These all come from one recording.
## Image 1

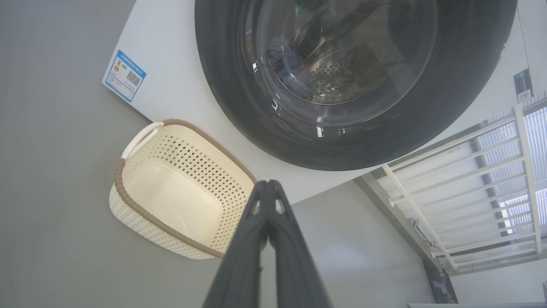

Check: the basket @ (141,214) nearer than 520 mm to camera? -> Yes.
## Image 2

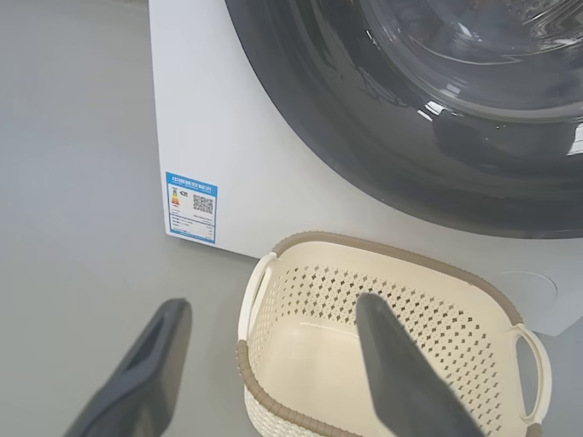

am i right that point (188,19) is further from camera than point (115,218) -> No.
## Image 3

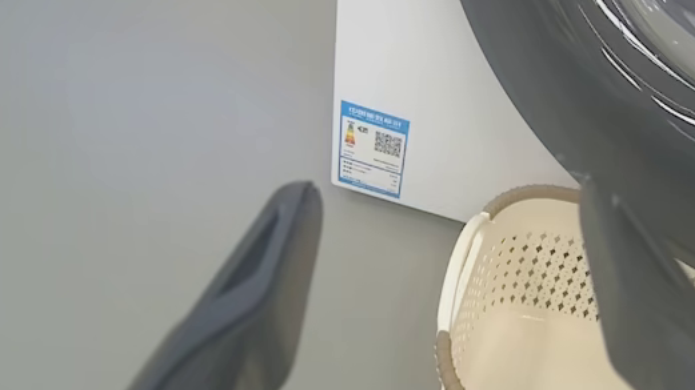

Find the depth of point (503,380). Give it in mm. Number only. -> 567
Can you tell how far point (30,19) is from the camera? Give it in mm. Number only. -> 870
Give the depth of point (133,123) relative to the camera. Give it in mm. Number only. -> 752
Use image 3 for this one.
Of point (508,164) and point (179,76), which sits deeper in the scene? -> point (179,76)
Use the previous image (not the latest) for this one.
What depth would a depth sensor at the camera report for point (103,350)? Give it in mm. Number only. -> 470
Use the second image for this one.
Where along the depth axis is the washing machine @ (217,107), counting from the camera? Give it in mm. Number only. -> 420
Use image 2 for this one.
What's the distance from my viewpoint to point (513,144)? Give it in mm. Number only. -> 362
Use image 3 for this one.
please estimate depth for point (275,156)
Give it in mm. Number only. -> 724
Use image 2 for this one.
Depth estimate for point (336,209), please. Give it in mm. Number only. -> 485
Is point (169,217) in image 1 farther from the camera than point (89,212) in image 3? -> No.
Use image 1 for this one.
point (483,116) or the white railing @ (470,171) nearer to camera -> point (483,116)
